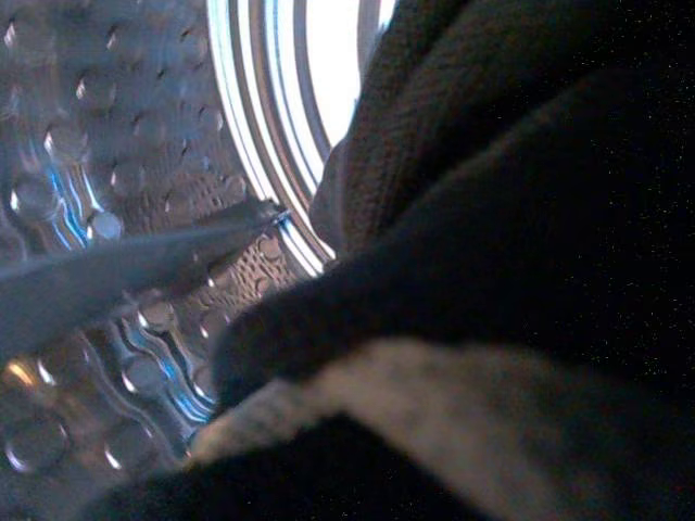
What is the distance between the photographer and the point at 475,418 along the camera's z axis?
2.27 inches

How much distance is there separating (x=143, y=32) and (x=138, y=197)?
0.405 feet

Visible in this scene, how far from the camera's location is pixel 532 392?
5.8 cm

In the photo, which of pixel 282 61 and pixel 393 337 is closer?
pixel 393 337

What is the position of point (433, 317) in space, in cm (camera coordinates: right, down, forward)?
(1.3, 1.0, 6.7)

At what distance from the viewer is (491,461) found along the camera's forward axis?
5.5 cm

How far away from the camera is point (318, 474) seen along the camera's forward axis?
6.1 cm

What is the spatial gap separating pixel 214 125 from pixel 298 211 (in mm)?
109

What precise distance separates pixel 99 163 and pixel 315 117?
188 millimetres

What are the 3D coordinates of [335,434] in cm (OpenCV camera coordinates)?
(-0.2, 2.6, 6.3)

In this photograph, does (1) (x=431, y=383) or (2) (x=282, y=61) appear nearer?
(1) (x=431, y=383)

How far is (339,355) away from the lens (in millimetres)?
68

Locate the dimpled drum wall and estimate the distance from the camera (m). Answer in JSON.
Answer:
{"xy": [98, 163], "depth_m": 0.300}

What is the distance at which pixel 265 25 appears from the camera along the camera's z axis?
0.382m

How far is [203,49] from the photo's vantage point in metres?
0.377

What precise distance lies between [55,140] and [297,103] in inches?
7.85

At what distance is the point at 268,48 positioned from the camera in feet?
1.274

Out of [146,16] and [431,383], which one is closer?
[431,383]
